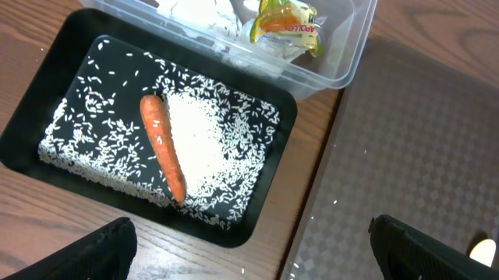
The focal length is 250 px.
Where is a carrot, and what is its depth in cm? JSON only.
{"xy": [154, 117], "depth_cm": 28.2}
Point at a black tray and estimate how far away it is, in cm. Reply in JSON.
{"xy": [89, 23], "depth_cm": 28.7}
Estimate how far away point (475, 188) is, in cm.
35.8
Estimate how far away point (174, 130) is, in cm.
30.9
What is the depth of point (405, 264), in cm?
7.7
